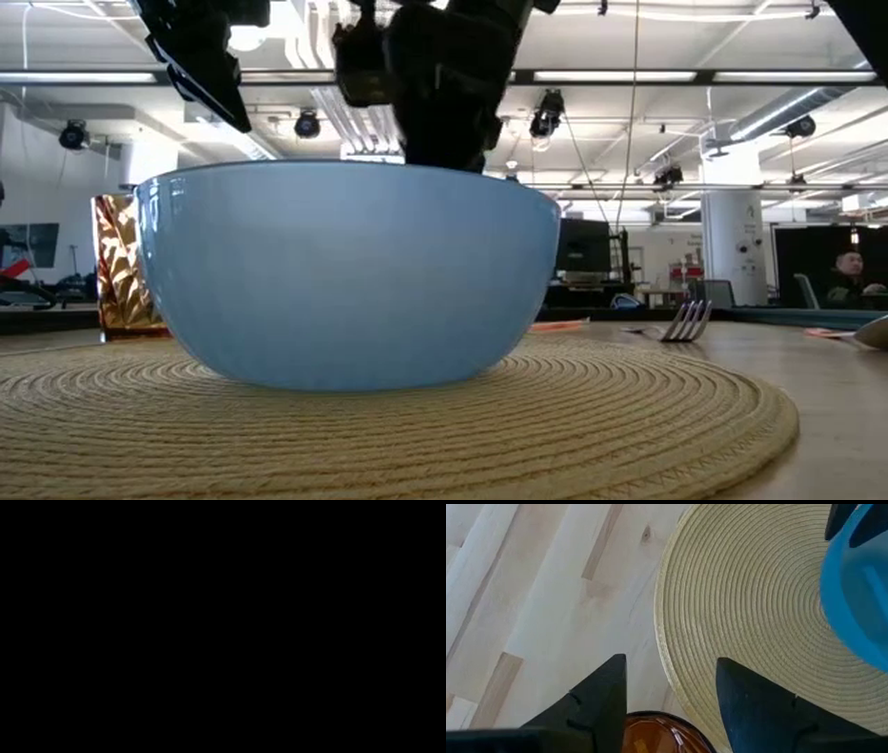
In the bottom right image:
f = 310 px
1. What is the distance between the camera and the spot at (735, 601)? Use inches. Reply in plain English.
The spot at (735, 601) is at a depth of 12.3 in.
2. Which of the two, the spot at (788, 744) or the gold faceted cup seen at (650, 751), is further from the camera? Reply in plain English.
Depth comparison of the spot at (788, 744) and the gold faceted cup seen at (650, 751): the farther is the gold faceted cup seen at (650, 751).
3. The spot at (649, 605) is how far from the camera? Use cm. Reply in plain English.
The spot at (649, 605) appears at a camera distance of 30.8 cm.
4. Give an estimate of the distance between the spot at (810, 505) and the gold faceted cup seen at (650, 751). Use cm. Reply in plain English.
Going straight from the spot at (810, 505) to the gold faceted cup seen at (650, 751) covers 30.4 cm.
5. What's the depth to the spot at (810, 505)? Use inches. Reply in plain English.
The distance from the camera to the spot at (810, 505) is 13.4 in.
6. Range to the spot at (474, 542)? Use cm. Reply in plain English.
The spot at (474, 542) has a depth from the camera of 30.6 cm.
